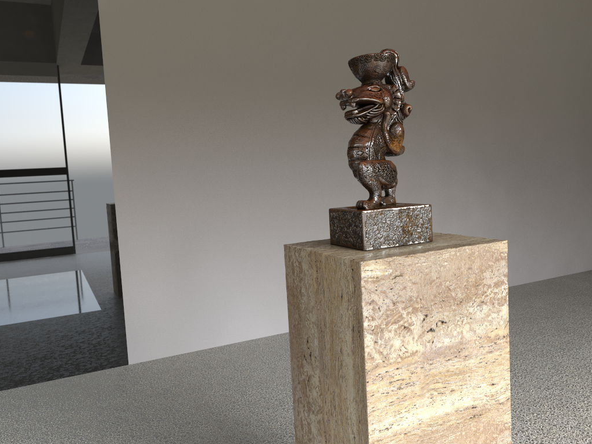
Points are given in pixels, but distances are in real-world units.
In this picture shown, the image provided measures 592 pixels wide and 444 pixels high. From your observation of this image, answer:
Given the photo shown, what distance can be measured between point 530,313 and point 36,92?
271 cm

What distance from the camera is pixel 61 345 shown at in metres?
2.27

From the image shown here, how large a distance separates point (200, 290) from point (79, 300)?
1.80 ft

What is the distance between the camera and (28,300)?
221cm

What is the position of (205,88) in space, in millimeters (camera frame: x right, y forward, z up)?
(-437, 2492, 647)

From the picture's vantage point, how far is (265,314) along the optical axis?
270 cm

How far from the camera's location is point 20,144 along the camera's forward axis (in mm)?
2157

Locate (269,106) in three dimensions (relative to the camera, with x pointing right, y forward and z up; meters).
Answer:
(-0.14, 2.64, 0.59)

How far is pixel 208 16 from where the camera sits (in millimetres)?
2476

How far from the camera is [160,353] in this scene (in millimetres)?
2471

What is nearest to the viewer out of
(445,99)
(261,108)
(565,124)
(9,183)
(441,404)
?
(441,404)

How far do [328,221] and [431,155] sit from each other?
32.1 inches

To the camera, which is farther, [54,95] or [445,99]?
[445,99]

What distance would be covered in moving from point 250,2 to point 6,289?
5.72ft

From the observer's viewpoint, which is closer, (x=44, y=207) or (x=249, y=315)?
(x=44, y=207)

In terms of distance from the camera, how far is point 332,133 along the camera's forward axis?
9.24 ft

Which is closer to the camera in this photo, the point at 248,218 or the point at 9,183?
the point at 9,183

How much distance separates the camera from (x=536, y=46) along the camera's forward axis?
11.4ft

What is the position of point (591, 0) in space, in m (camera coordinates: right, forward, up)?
(2.13, 3.70, 1.60)

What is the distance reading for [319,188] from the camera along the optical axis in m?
2.80

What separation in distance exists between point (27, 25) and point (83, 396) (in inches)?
60.8

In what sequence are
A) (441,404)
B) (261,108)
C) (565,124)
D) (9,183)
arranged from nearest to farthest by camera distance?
1. (441,404)
2. (9,183)
3. (261,108)
4. (565,124)

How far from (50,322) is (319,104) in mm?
1689
